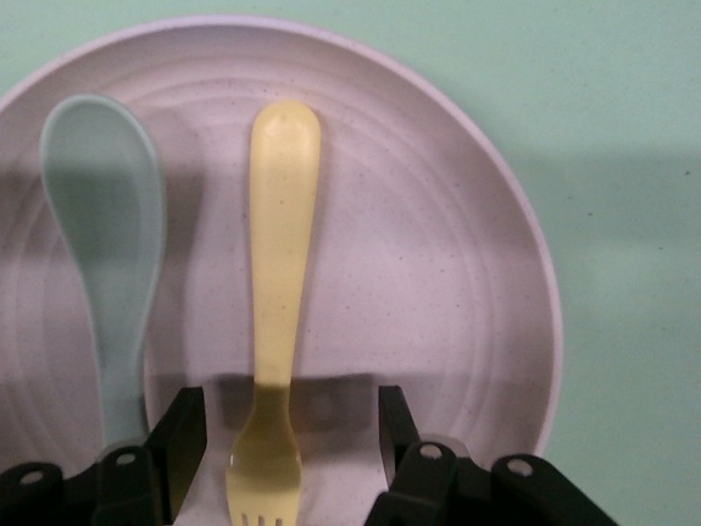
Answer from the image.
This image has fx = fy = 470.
[request] To get my fingers lined up with the grey-green spoon, which way and how far do I move sideways (m)?
[reply] 0.054 metres to the left
[request] What's the left-right and up-down distance between where the gripper is pointing and the plate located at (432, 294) (m)?
[reply] 0.048 metres to the right, then 0.039 metres up
[request] How far left or right should I steer the arm to line up with the pale green tray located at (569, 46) (m)?
[reply] 0.091 metres to the right
[request] From the camera, how far is the grey-green spoon (m)?
[reply] 0.139 metres
